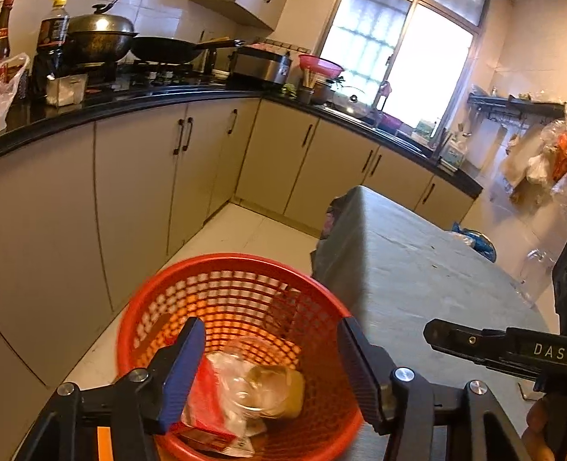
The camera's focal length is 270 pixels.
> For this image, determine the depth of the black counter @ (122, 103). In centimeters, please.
48.2
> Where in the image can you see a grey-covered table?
(412, 276)
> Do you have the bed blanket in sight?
no
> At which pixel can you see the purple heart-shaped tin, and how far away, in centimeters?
not in view
